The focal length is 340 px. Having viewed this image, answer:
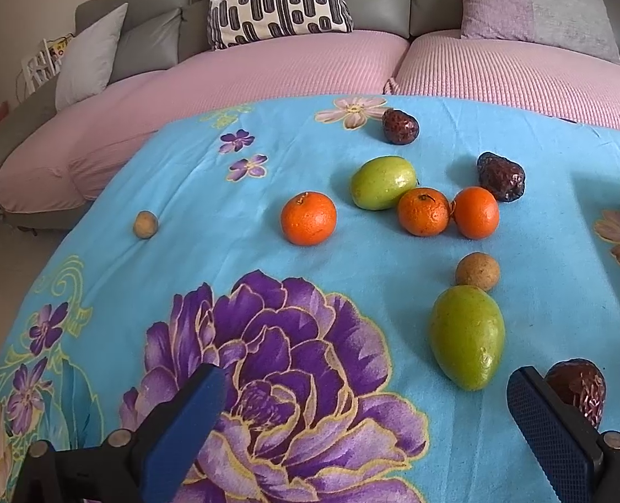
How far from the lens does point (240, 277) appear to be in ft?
0.737

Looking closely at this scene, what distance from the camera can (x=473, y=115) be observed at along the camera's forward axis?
12.60 inches

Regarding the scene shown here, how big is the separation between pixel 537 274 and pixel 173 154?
387mm

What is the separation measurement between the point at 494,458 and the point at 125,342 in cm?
23.2

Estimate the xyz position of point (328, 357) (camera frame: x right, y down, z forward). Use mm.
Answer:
(9, 56, 173)

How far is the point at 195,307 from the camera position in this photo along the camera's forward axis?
21.2 cm

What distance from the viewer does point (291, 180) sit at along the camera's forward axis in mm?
291

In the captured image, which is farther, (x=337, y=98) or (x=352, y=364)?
(x=337, y=98)

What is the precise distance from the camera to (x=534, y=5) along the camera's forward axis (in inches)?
18.81

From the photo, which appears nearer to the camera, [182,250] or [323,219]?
[323,219]

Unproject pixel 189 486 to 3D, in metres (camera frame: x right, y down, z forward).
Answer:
(-0.067, 0.117, 0.136)

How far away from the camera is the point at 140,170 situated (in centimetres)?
36.2

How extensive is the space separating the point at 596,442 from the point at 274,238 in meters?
0.224

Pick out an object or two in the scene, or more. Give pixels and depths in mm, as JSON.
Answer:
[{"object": "large green mango-shaped fruit", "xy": [467, 345], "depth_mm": 138}, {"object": "small tan round fruit", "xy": [477, 272], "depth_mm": 171}, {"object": "wrinkled dark-brown date", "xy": [579, 389], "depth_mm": 108}, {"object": "green apple-like fruit", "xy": [383, 182], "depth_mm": 233}, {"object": "blue floral cloth", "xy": [204, 210], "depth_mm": 285}]

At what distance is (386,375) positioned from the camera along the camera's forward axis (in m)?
0.161

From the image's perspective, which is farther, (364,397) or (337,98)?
(337,98)

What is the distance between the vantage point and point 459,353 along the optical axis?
0.454 feet

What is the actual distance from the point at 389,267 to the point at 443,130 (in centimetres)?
18.7
